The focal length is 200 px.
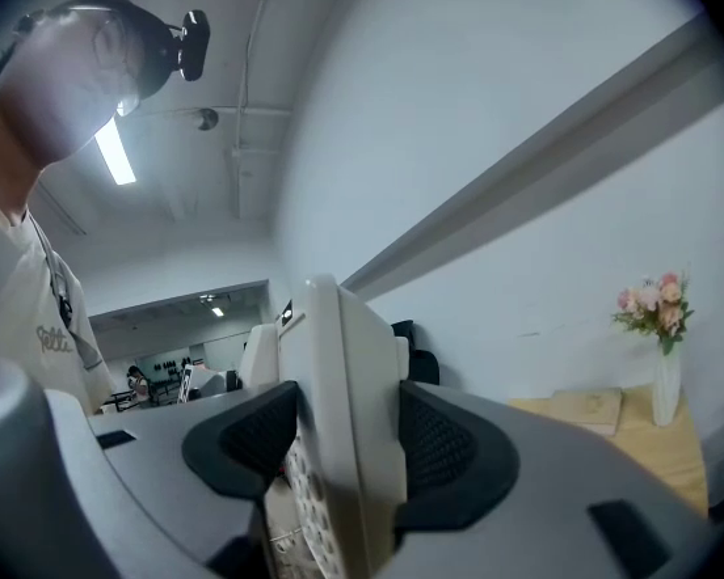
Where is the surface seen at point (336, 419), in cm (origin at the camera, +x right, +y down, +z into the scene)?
(-1.0, 5.3, 7.2)

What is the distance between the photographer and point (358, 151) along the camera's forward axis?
2.769ft

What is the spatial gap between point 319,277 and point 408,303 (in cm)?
99.8

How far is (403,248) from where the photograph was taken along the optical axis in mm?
983

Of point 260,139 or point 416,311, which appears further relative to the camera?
point 260,139

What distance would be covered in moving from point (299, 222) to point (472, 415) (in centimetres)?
187.4

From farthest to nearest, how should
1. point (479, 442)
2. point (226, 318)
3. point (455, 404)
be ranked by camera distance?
point (226, 318) > point (455, 404) > point (479, 442)

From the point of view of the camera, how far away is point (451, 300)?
825 mm

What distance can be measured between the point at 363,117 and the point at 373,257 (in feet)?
2.221

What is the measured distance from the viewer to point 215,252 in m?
2.322

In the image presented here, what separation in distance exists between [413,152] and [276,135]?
5.736 feet

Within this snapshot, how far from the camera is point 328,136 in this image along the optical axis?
1021 millimetres

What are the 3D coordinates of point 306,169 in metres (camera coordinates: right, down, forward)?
(-0.425, -0.937, 1.367)

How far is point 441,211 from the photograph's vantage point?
2.125 feet

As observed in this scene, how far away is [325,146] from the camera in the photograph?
1.067 m

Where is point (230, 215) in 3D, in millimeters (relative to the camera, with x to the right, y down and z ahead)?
(-1984, -1129, 2539)

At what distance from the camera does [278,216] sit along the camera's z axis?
228.9 cm

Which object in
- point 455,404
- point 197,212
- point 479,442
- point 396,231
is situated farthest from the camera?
point 197,212

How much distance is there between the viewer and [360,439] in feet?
0.241

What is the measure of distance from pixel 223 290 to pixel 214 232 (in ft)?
2.805

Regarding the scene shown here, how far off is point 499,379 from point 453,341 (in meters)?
0.255

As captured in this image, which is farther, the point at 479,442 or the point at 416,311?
the point at 416,311
